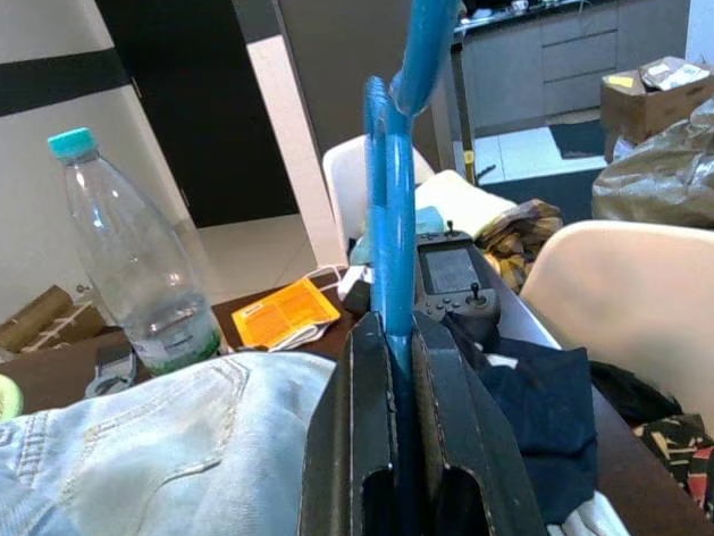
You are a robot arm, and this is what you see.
> Can you tell me which is farther away, pixel column 489, row 451 or pixel column 126, row 369?
Looking at pixel column 489, row 451 and pixel column 126, row 369, the one further back is pixel column 126, row 369.
> Pixel column 489, row 451 from pixel column 673, row 412, distance? (Unit: m) Round it.
From pixel column 489, row 451 to pixel column 673, row 412 it is 0.57 meters.
> Estimate the distance between the camera and pixel column 28, row 437. (Unit: m) Round it.
In camera coordinates, pixel column 28, row 437 has a depth of 0.25 meters.
> Need the camera-distance difference: pixel column 697, row 260 minus pixel column 450, row 455. (Unit: m) Round it.
The depth of pixel column 697, row 260 exceeds that of pixel column 450, row 455 by 0.41 meters.
> please estimate depth for pixel column 668, row 334
(Unit: m) Round it.
The estimated depth of pixel column 668, row 334 from the camera is 0.51 meters.
